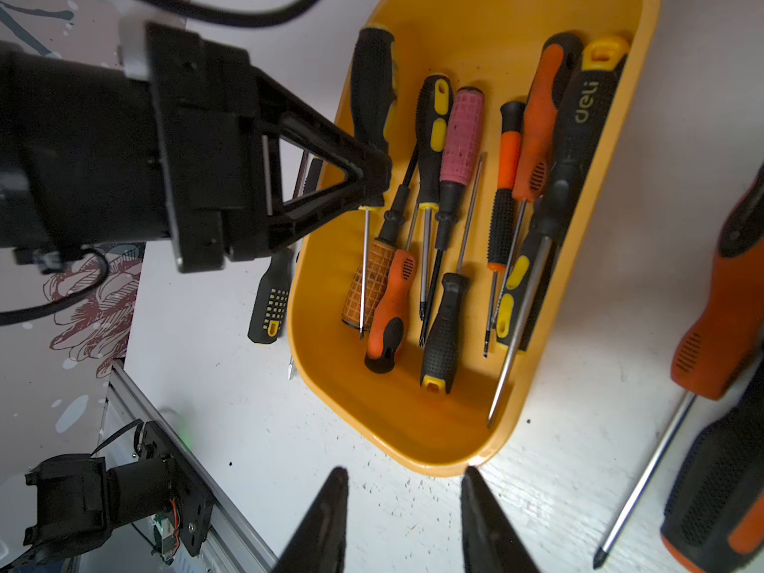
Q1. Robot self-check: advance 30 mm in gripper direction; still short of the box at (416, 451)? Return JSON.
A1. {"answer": true}

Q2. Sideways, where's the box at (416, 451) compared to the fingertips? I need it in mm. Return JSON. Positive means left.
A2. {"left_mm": -9}

